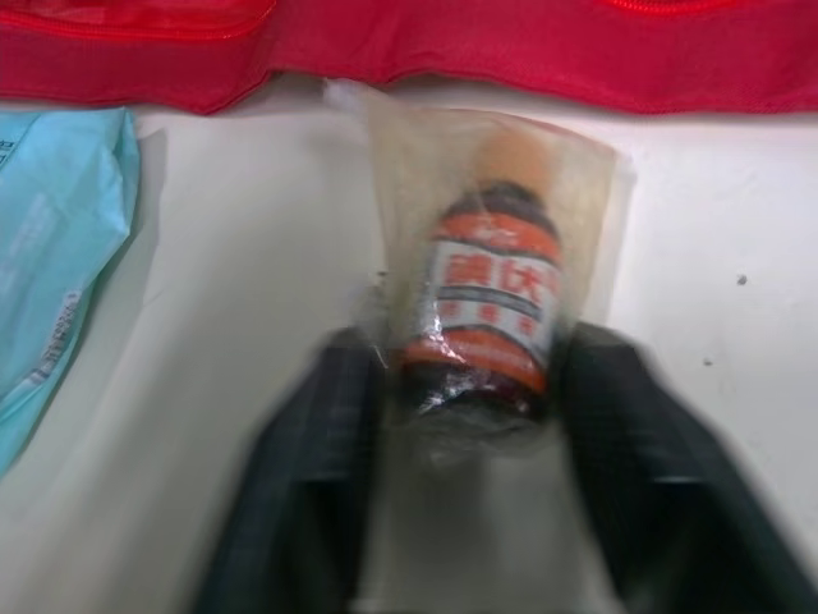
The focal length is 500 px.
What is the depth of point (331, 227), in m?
0.125
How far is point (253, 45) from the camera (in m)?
0.153
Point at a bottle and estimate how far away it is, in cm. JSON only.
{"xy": [476, 352], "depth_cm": 8.1}
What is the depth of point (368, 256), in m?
0.120
